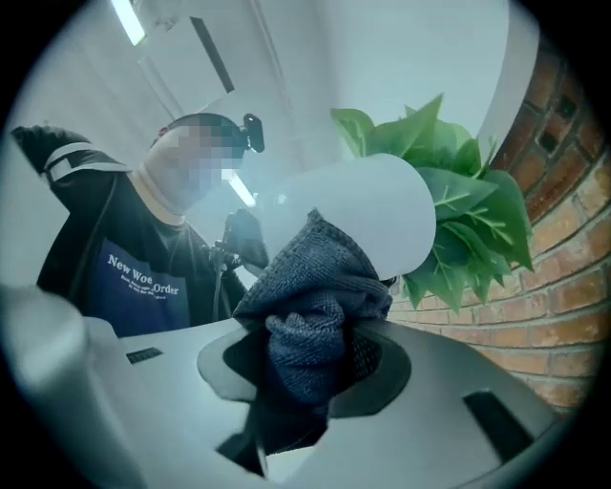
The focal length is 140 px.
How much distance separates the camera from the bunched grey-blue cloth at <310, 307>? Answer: 7.7 centimetres
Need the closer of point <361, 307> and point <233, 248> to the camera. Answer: Point <361, 307>
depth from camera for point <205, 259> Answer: 26.8 centimetres
